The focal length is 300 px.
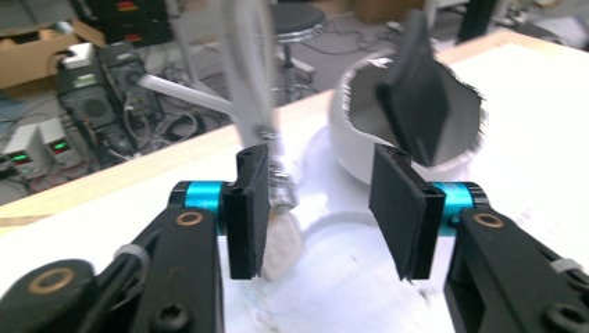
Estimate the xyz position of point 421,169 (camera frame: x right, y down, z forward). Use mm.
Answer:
(95, 3, 226)

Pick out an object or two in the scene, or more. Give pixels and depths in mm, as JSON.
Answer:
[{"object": "post", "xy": [245, 77], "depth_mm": 163}, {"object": "bowl", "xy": [352, 136], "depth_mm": 238}]

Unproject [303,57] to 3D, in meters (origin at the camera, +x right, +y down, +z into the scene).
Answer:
(0.059, -0.729, 2.011)

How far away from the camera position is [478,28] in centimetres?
119.1

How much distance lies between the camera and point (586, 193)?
0.953ft

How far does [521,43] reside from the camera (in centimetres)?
56.6

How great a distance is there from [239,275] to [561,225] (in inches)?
12.21

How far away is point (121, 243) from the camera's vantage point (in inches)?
10.88

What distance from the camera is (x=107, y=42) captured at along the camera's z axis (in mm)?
2192

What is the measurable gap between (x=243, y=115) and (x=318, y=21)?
1.007 metres

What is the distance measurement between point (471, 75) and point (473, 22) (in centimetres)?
93.9

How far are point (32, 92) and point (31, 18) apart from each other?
2.147 feet

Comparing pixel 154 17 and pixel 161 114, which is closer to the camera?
pixel 161 114

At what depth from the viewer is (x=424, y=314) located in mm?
217

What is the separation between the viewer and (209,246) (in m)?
0.063

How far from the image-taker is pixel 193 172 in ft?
1.132

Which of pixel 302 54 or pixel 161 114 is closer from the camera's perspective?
pixel 161 114

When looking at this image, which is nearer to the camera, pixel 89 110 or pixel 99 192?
pixel 99 192
